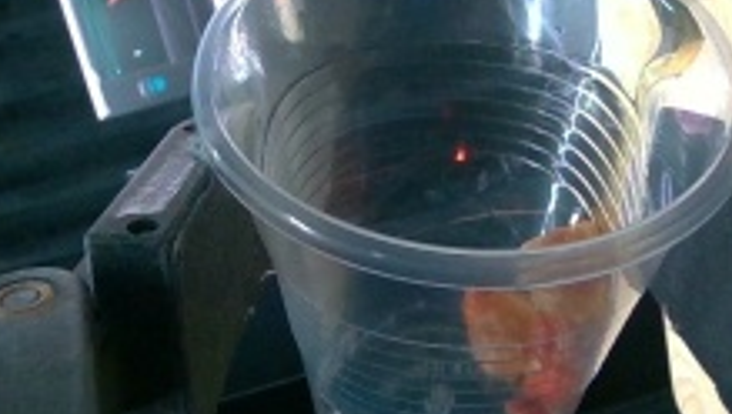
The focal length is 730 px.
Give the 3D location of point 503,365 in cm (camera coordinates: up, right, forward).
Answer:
(-1.8, 1.5, 8.3)

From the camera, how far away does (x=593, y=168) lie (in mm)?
123

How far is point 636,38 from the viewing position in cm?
10.1

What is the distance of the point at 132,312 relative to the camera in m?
0.078

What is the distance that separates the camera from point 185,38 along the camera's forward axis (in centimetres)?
180.7

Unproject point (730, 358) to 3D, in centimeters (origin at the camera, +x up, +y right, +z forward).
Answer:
(-1.8, 4.4, 8.8)

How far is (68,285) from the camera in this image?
0.074 metres

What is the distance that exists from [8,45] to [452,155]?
1.990 m

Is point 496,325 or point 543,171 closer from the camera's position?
point 496,325

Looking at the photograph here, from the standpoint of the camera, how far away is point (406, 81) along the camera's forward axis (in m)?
0.130

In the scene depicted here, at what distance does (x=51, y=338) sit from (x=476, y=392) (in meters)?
0.047

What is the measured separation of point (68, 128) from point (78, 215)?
0.800ft

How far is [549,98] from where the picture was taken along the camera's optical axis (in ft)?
0.410

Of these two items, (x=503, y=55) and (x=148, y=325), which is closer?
(x=148, y=325)

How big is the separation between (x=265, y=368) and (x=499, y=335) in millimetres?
1585

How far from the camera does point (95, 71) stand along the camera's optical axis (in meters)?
1.825

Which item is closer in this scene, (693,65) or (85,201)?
(693,65)
